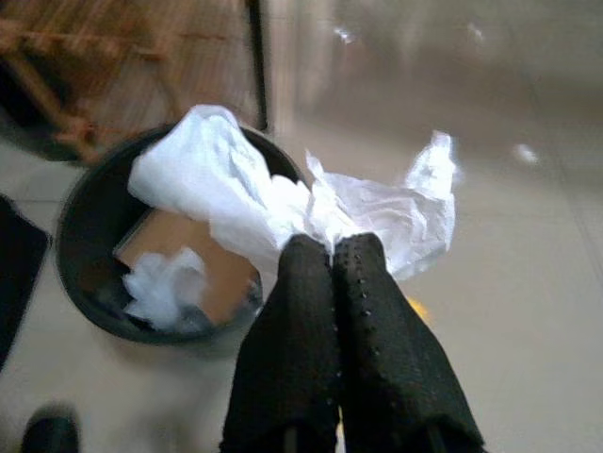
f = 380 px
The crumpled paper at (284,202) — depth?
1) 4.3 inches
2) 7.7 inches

1

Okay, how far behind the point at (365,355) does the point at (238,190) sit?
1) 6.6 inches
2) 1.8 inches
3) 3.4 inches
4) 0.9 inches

2

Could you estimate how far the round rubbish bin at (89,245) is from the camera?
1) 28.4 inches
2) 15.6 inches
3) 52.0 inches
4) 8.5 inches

2

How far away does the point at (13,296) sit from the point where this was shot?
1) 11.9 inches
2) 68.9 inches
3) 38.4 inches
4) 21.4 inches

4

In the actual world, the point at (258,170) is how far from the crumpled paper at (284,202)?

0.5 inches

